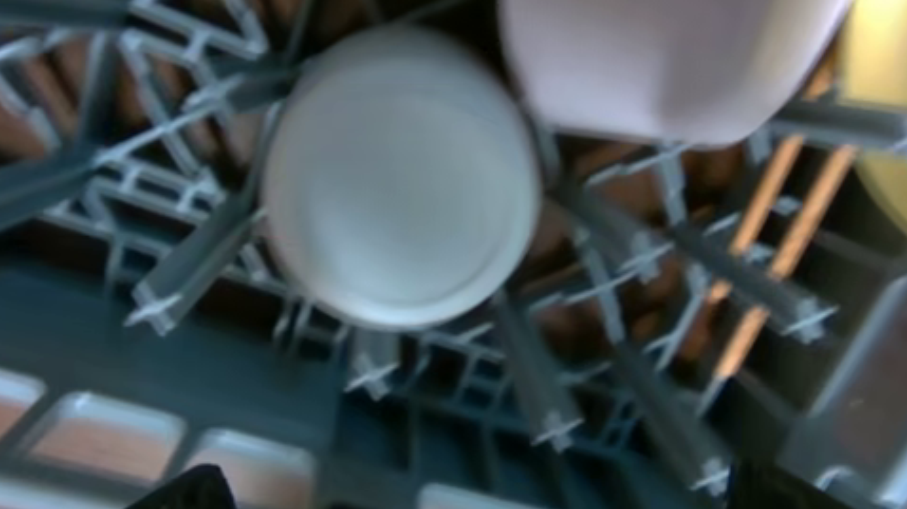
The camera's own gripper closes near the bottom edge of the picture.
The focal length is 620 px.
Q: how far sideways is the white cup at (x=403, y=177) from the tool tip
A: Left: 13 mm.
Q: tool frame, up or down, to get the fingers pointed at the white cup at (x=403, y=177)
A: Up.
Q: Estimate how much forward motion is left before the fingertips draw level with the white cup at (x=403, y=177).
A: About 49 mm.
